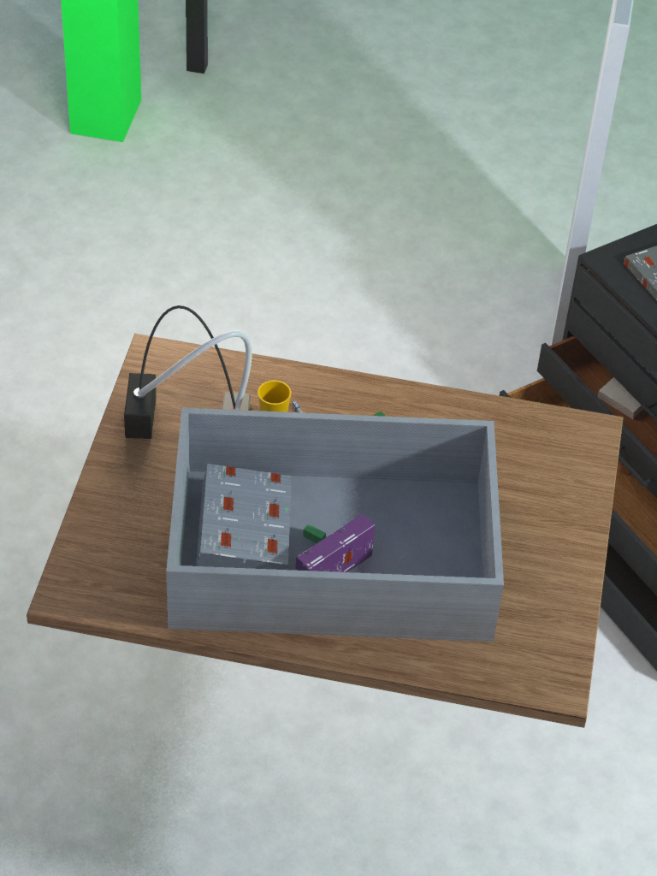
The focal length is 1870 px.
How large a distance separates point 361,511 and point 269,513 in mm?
201

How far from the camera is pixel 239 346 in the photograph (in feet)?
16.344

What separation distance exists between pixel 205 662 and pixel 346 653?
0.922 meters

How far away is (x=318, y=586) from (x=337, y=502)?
0.352m

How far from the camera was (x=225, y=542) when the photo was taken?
11.433 feet

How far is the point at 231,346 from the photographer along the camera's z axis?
16.346 ft

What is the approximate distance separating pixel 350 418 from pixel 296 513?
21.8 cm

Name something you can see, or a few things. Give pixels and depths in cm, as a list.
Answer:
- box (340, 548): 347.2 cm
- block (313, 534): 358.1 cm

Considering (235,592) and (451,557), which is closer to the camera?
(235,592)

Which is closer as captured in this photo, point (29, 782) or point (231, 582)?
point (231, 582)

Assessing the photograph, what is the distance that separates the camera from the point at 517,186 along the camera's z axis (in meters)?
5.487

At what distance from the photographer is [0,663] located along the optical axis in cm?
425.6

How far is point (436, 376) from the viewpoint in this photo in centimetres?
494.0

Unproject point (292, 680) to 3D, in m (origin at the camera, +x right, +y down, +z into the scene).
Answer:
(-0.083, 0.552, 4.261)

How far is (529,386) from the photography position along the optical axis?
15.250 ft

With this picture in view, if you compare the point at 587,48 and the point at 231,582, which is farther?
the point at 587,48

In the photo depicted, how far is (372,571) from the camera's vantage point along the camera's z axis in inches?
139.85

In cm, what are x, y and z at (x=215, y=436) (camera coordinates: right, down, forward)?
(-22.0, -0.2, 362.8)
